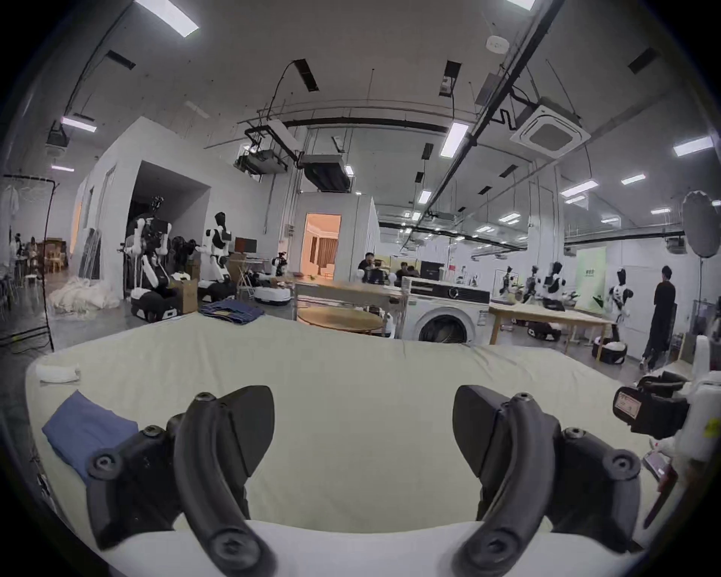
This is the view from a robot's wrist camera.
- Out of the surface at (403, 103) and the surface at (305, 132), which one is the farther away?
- The surface at (305, 132)
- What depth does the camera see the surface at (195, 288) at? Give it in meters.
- 2.46 m
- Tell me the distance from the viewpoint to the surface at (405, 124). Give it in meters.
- 3.10 m
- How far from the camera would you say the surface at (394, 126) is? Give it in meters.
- 5.11 m
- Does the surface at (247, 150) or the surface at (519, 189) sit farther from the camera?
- The surface at (519, 189)
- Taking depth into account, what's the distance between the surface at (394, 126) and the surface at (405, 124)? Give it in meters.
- 2.70 m
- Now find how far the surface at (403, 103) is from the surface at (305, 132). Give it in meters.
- 3.28 m
